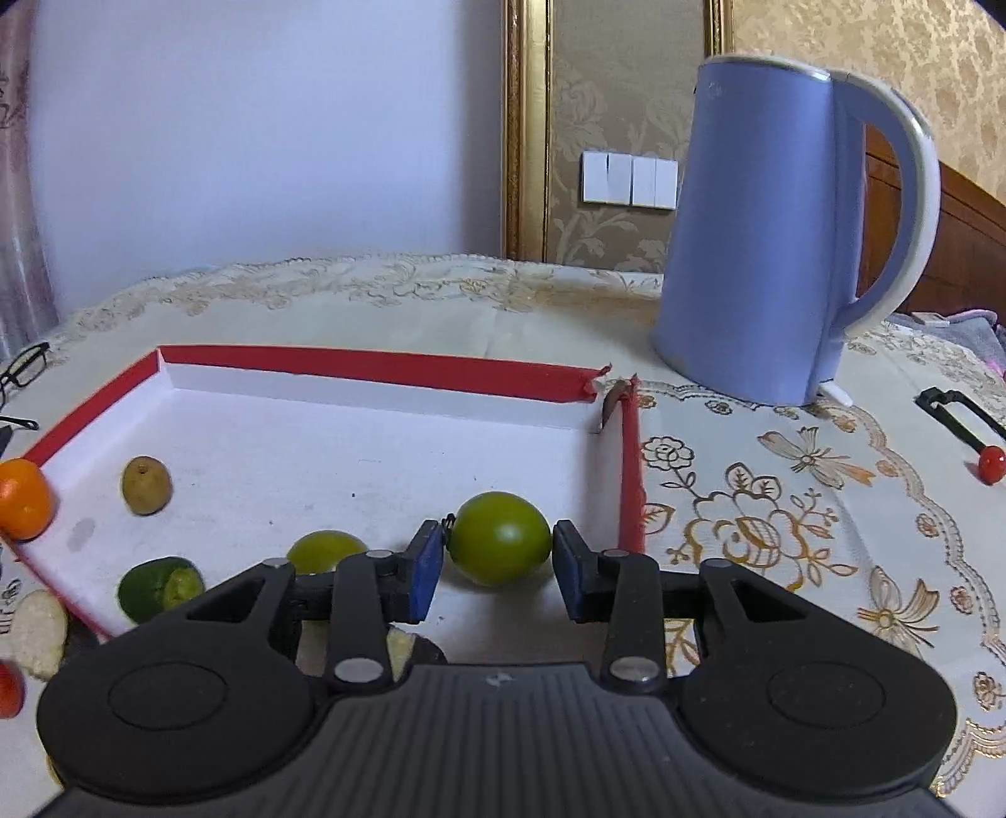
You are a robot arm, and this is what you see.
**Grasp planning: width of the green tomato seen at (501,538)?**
That'd be about 1.2 inches.

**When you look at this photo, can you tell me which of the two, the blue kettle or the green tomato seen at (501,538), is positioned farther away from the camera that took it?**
That's the blue kettle.

